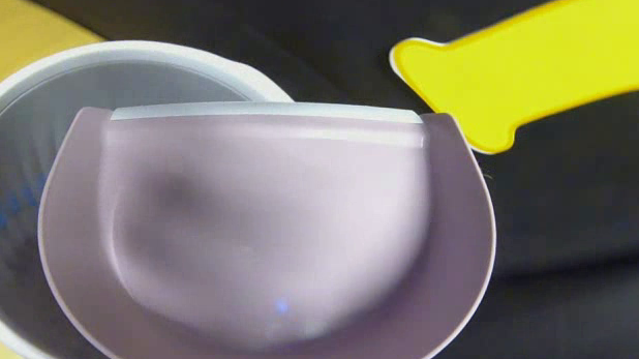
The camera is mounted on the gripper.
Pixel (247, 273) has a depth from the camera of 14.2 centimeters.
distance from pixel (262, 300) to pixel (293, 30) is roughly 31.3 centimeters
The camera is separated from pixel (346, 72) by 35.3 centimeters.
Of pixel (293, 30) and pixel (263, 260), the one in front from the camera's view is pixel (263, 260).
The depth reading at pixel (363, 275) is 14.8 centimeters.
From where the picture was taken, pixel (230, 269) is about 14.1 centimeters away.
